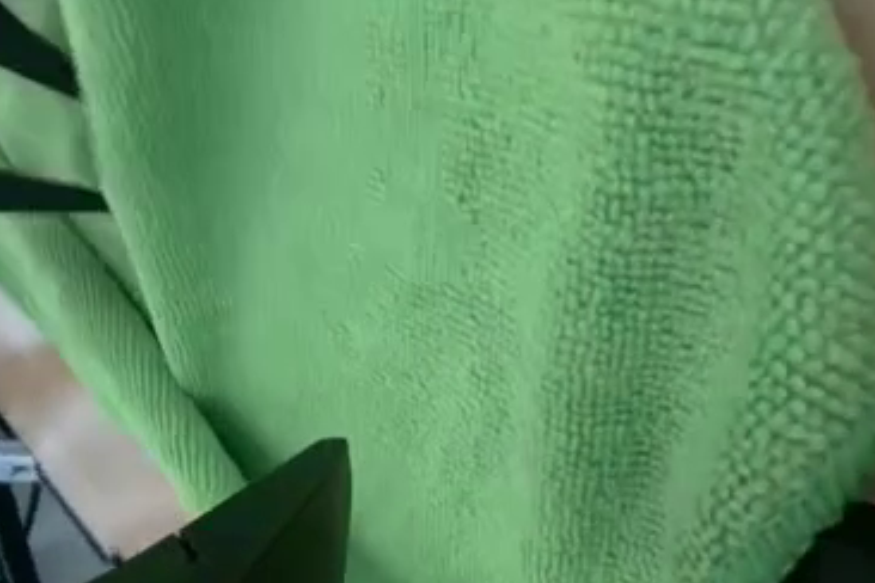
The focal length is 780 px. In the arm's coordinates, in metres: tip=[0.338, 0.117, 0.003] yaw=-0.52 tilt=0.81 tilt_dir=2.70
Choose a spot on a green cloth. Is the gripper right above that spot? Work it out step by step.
Green cloth: pixel (472, 130)
Spot straight below the gripper: (555, 447)
Offset right in the picture ≈ -0.024 m
Offset up in the picture ≈ 0.042 m
Picture right, in the arm's axes = (cos(yaw), sin(yaw)) = (cos(-0.52), sin(-0.52)) = (0.868, -0.497)
Picture up, in the arm's axes = (-sin(yaw), cos(yaw)) = (0.497, 0.868)
Move = offset right × picture right + offset up × picture up = -0.024 × (0.868, -0.497) + 0.042 × (0.497, 0.868) = (0.000, 0.048) m
Goal = tip + move = (0.338, 0.117) + (0.000, 0.048) = (0.338, 0.165) m
Distance to move = √(0.000² + 0.048²) = 0.048 m
Lined up (within 0.02 m)? 0.048 ≥ 0.02, so no
